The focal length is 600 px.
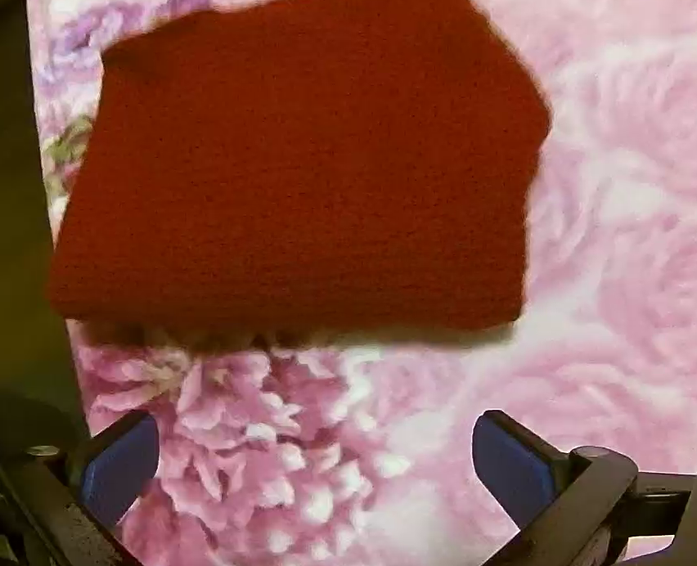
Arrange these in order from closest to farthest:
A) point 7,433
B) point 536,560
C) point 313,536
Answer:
point 536,560, point 313,536, point 7,433

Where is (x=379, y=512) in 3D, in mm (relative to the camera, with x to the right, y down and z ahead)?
(16, 112, 285)

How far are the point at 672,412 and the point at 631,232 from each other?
10.7 cm

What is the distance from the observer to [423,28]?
0.342 metres

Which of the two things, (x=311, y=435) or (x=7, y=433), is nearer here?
(x=311, y=435)

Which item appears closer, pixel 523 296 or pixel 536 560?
pixel 536 560

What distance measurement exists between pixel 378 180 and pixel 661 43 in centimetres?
24.6

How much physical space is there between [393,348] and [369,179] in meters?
0.090

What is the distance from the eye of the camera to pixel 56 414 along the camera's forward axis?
2.909 ft

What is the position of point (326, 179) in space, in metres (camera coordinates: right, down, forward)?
(-0.012, -0.055, 0.322)

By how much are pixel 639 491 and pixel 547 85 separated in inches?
13.80

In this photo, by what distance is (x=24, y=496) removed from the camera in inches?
2.80

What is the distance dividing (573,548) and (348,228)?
258 millimetres

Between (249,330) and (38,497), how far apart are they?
25.4 cm

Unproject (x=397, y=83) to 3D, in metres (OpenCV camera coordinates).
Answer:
(0.029, -0.113, 0.333)

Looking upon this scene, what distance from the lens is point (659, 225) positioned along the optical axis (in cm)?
32.4

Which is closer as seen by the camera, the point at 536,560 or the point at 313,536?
the point at 536,560

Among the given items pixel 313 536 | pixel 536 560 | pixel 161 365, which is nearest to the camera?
pixel 536 560

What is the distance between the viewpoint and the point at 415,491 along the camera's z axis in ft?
0.939

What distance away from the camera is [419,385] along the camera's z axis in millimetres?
309

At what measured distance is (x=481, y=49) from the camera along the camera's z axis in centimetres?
32.7

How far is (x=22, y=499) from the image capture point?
0.230 feet

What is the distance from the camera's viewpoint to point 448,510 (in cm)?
28.0
